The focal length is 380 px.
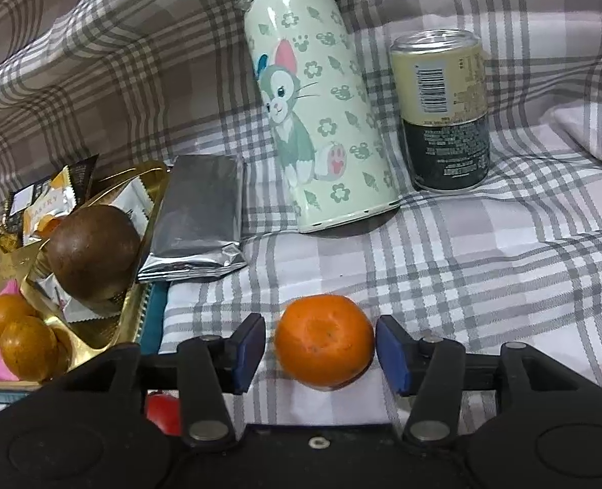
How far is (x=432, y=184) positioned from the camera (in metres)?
0.226

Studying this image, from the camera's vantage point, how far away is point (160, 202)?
251 mm

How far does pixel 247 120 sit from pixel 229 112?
0.017 m

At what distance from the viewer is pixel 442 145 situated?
0.204 m

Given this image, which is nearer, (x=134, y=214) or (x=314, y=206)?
(x=314, y=206)

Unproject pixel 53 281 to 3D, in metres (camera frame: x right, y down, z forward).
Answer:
(-0.188, 0.029, 0.241)

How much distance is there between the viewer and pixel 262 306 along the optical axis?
20.4 cm

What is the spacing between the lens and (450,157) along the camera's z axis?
207mm

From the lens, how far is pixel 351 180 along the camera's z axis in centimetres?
19.9

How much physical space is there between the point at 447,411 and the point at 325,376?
79 millimetres

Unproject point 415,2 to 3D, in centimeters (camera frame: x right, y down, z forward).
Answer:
(7.4, -16.1, 20.4)

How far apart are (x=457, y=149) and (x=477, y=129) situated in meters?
0.018

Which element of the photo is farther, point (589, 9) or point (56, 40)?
point (56, 40)

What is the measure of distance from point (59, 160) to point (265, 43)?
0.256 meters

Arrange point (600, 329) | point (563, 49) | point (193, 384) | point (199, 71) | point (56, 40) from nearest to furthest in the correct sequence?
point (193, 384) → point (600, 329) → point (563, 49) → point (56, 40) → point (199, 71)

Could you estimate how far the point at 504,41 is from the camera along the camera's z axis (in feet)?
0.614

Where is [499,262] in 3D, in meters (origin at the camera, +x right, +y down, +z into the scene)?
(0.099, 0.010, 0.169)

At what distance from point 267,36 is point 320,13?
34 millimetres

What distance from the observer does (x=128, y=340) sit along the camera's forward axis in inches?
7.22

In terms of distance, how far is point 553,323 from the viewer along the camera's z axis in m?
0.144

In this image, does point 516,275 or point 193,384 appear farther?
point 516,275

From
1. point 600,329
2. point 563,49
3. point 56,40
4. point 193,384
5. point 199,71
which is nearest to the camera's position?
point 193,384

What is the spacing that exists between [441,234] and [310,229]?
0.073 metres
